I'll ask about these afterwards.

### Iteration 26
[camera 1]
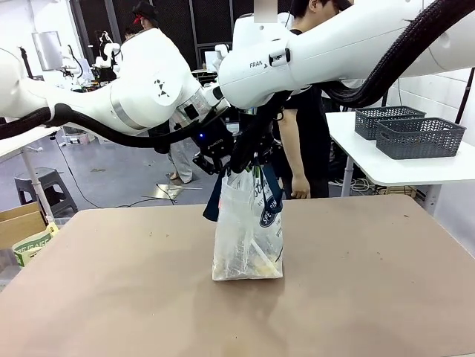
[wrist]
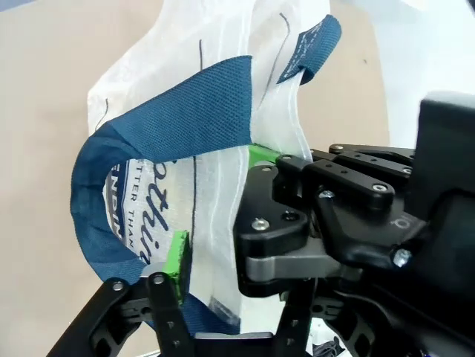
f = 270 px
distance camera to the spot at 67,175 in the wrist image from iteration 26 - 31.8 centimetres

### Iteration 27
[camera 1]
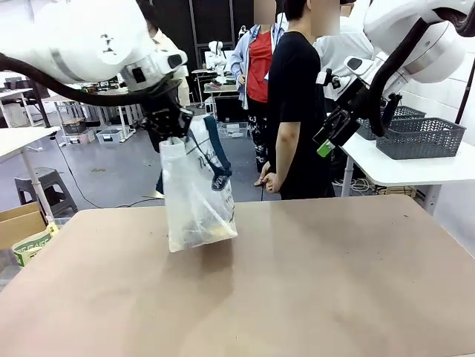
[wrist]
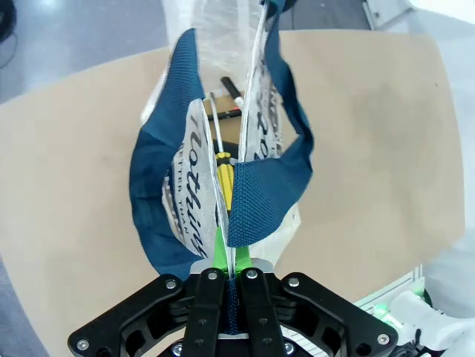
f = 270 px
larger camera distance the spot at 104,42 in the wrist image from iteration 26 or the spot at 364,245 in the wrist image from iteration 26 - The spot at 104,42 in the wrist image from iteration 26
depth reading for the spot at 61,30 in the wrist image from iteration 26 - 29.2 centimetres
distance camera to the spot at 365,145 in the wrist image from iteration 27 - 45.7 centimetres
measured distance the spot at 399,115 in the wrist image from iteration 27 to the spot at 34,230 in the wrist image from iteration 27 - 73.0 centimetres
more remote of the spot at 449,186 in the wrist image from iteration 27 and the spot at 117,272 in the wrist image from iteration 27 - The spot at 449,186 in the wrist image from iteration 27
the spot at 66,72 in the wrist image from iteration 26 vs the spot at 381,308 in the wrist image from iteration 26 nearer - The spot at 381,308 in the wrist image from iteration 26
